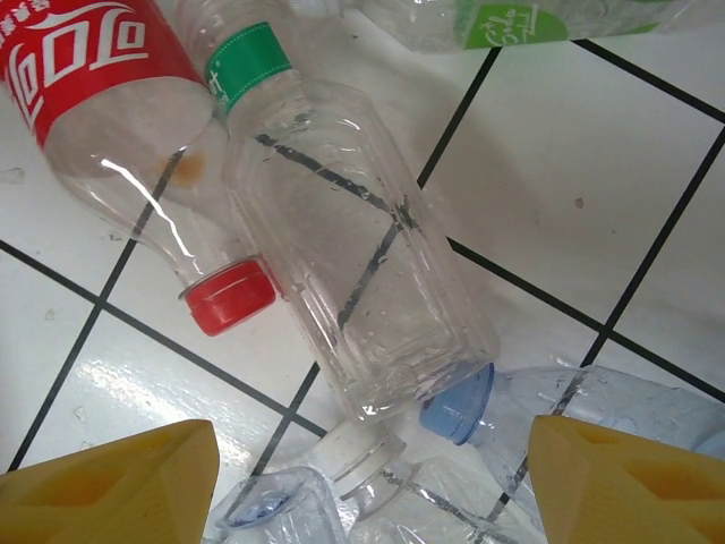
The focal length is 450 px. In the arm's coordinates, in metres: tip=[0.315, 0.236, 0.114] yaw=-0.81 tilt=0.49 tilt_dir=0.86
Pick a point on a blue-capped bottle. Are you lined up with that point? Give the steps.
Blue-capped bottle: pixel (459, 411)
Going straight down, the gripper lands at: (381, 360)
Offset right in the image ≈ 0.026 m
Offset up in the image ≈ -0.010 m
Image right, in the arm's axes = (cos(yaw), sin(yaw)) = (cos(-0.81), sin(-0.81)) = (0.689, -0.724)
Image up, in the arm's axes = (-sin(yaw), cos(yaw)) = (0.724, 0.689)
Move = offset right × image right + offset up × image up = 0.026 × (0.689, -0.724) + (-0.010) × (0.724, 0.689) = (0.011, -0.026) m
Target = tip + move = (0.315, 0.236) + (0.011, -0.026) = (0.326, 0.210) m
Distance to move = √(0.011² + (-0.026)²) = 0.028 m
Lined up (within 0.02 m)? 0.028 ≥ 0.02, so no
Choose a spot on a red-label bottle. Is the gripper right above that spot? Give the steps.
Red-label bottle: pixel (91, 68)
Going straight down, the gripper lands at: (381, 360)
Offset right in the image ≈ -0.085 m
Offset up in the image ≈ 0.100 m
Image right, in the arm's axes = (cos(yaw), sin(yaw)) = (cos(-0.81), sin(-0.81)) = (0.689, -0.724)
Image up, in the arm's axes = (-sin(yaw), cos(yaw)) = (0.724, 0.689)
Move = offset right × image right + offset up × image up = -0.085 × (0.689, -0.724) + 0.100 × (0.724, 0.689) = (0.014, 0.130) m
Target = tip + move = (0.315, 0.236) + (0.014, 0.130) = (0.329, 0.366) m
Distance to move = √(0.014² + 0.130²) = 0.131 m
Lined up (within 0.02 m)? 0.131 ≥ 0.02, so no
